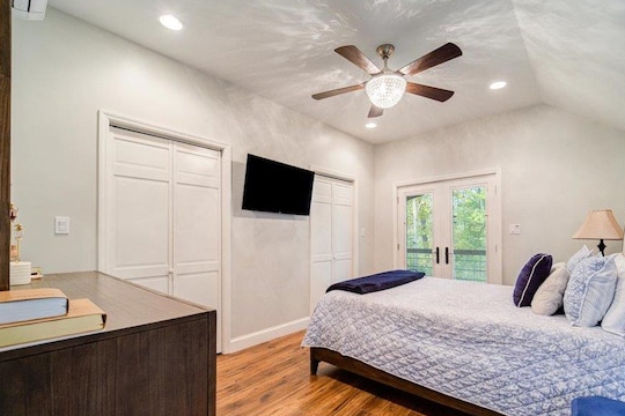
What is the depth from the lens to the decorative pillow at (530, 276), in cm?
217.2
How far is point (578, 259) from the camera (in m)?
2.38
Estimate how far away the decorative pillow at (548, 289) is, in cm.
199.9
